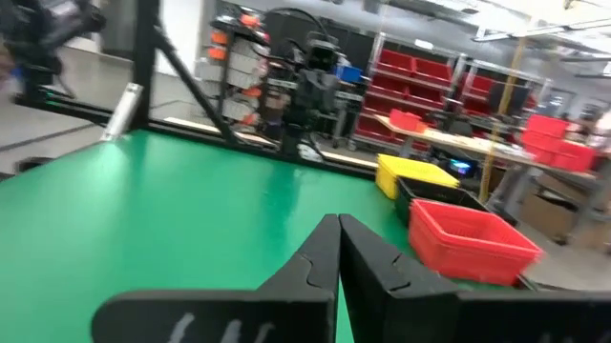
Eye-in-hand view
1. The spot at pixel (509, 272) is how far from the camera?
0.42 metres.
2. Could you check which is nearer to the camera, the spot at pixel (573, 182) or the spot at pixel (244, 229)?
The spot at pixel (244, 229).
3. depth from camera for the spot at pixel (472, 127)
3.22 metres.
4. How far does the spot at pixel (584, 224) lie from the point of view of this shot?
2.83 metres.
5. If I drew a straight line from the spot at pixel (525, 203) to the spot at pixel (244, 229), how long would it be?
3.72 metres.
